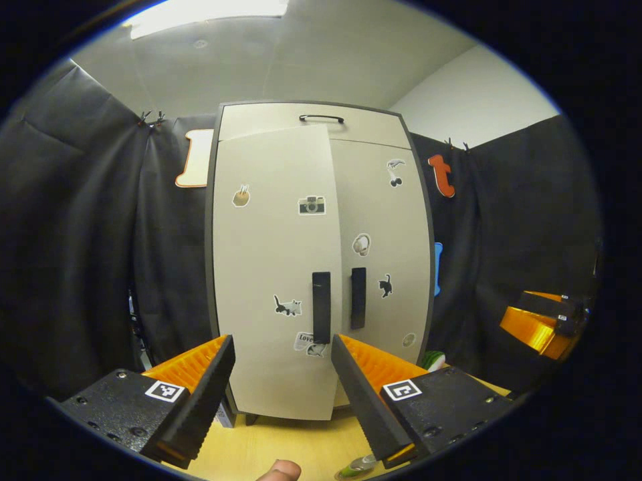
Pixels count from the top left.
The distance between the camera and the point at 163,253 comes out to 63.1cm.
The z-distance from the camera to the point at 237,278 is 34.9cm.
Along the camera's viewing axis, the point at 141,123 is 52.7cm out.
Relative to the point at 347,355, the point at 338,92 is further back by 147.2cm.
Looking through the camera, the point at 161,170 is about 63.8cm away.
